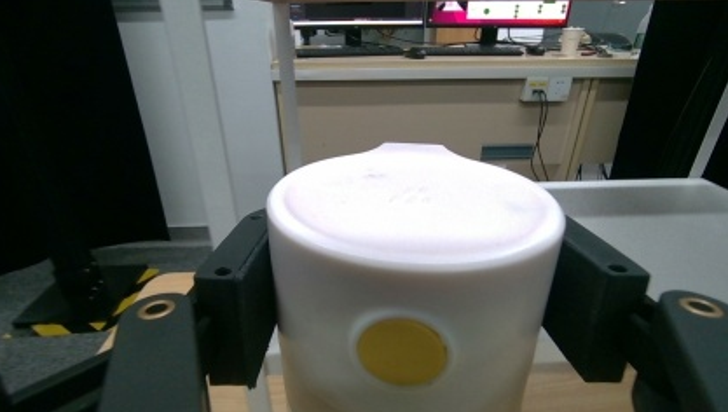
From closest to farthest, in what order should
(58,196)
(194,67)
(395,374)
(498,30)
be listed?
(395,374) < (194,67) < (58,196) < (498,30)

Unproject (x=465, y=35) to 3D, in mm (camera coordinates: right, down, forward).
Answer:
(460, -774, 1723)

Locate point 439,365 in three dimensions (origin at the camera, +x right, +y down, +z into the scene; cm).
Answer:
(1.3, 2.8, 6.6)

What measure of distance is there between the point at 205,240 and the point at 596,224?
1.628 metres

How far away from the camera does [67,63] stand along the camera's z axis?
109.9 cm

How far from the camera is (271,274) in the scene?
8.4 centimetres

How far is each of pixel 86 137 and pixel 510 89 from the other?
1481mm

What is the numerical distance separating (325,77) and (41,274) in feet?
4.402

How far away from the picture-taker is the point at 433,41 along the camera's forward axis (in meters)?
1.709

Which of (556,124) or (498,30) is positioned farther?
(498,30)

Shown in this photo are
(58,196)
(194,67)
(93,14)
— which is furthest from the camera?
(58,196)

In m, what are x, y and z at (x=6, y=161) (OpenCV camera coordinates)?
(-1.024, -0.127, 1.072)

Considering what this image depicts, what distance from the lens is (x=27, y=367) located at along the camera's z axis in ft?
3.540

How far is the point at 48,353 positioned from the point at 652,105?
80.21 inches

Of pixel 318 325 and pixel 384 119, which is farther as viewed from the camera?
pixel 384 119

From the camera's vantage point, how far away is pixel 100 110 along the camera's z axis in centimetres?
117.1

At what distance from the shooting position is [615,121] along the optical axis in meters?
1.518

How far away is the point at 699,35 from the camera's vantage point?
112.4 cm

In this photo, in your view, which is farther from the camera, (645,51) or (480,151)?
(480,151)

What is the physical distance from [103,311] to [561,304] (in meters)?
1.547

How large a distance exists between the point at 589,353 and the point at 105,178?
1523 millimetres

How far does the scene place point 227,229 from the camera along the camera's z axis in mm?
144

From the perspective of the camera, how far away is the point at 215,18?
4.146ft
